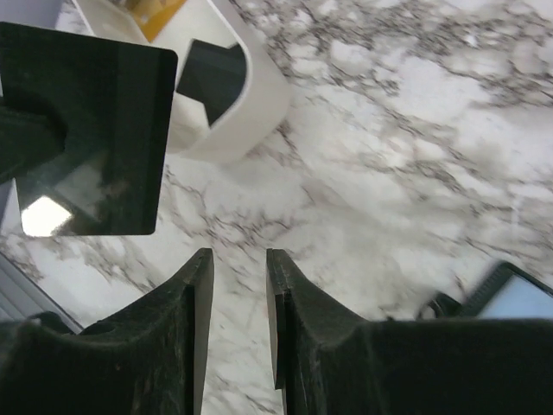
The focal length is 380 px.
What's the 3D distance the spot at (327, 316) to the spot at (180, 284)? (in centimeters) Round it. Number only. 4
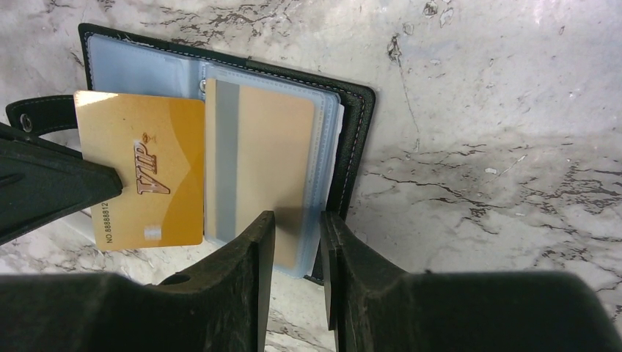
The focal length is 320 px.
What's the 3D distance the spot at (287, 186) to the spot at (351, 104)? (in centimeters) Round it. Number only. 5
